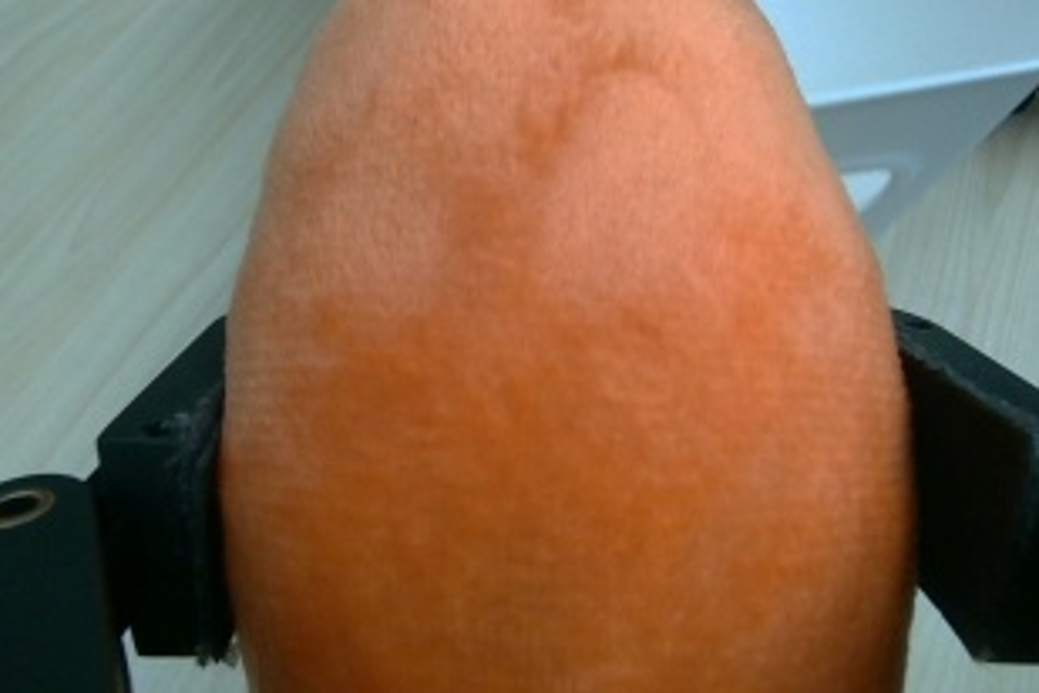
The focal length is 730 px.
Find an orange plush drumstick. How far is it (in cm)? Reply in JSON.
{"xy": [566, 469], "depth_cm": 6.0}
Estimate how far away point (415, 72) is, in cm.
6.7
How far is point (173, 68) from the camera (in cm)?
34.6
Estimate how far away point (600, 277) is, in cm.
6.2
